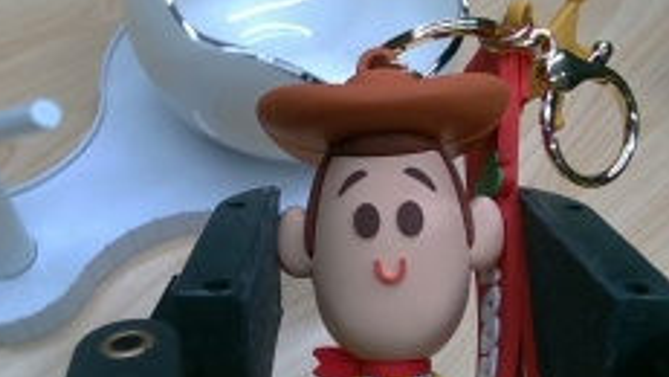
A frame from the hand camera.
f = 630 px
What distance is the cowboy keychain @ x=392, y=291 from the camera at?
That's 8.8 cm.

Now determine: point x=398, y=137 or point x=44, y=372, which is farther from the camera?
point x=44, y=372

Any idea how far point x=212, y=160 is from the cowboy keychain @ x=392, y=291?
It's about 27.1 cm.

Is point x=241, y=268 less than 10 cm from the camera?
Yes.

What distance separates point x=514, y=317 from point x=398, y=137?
3.2 cm

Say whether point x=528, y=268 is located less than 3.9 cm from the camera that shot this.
No.

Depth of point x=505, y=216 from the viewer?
About 10.0 cm from the camera.

